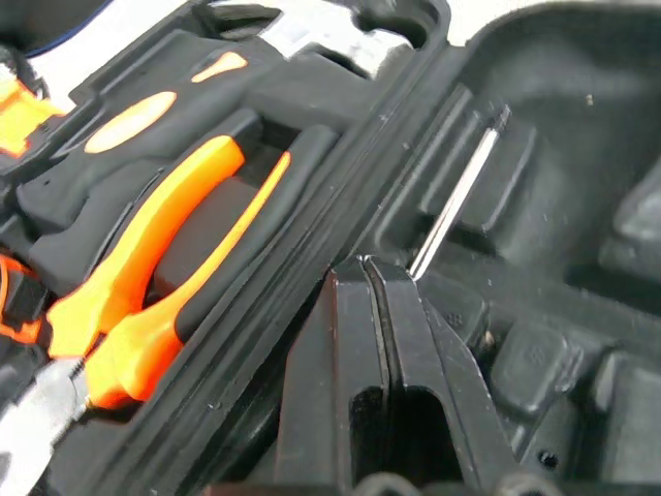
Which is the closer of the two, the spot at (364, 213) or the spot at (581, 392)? the spot at (581, 392)
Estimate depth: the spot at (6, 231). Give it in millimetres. approximately 147 millimetres
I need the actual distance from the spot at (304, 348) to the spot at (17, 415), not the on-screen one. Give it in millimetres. approximately 84 millimetres
